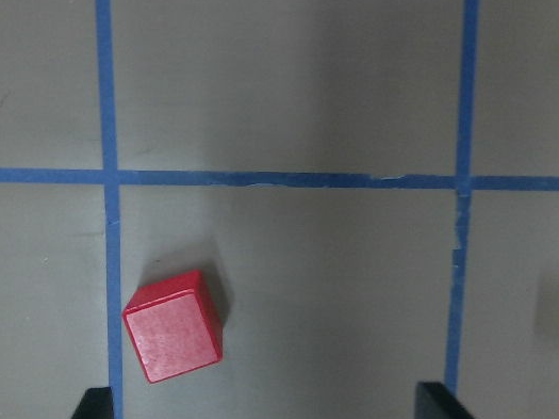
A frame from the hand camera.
the red block sideways distance from gripper (mm; count right as positive): -43
fingers to the red block forward along the gripper's pointing direction (mm): 137
